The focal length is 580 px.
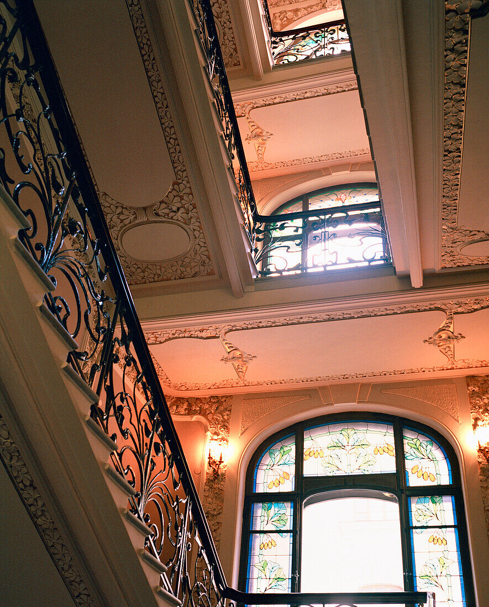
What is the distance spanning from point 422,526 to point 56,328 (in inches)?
217

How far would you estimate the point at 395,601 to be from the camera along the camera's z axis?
4.88m

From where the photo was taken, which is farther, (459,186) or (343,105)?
(343,105)

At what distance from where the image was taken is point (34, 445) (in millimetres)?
3041

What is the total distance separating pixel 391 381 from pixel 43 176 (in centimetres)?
590

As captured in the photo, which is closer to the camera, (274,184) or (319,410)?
(319,410)

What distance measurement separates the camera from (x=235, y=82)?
8539 millimetres

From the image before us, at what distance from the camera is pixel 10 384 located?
284cm

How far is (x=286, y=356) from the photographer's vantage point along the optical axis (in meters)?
7.40

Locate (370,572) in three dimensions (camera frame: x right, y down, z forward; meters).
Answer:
(1.45, 3.09, 6.61)

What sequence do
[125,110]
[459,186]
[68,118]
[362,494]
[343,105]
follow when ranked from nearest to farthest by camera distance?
1. [68,118]
2. [459,186]
3. [125,110]
4. [362,494]
5. [343,105]

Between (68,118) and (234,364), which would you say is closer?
(68,118)

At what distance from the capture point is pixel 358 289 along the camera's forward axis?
6.34 metres

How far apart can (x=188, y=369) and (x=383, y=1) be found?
535 cm

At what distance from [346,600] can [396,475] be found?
2.39m

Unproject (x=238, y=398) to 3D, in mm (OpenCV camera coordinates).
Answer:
(-87, 1361, 8219)

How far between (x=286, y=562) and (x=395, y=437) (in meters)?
2.11

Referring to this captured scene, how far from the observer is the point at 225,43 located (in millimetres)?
8484

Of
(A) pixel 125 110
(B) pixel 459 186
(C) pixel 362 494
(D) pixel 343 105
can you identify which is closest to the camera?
(B) pixel 459 186

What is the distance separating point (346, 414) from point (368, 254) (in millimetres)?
2222

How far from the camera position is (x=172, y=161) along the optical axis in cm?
602

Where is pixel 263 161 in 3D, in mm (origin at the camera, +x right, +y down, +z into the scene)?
(305, -2299, 9336)

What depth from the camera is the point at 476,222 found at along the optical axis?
5348mm
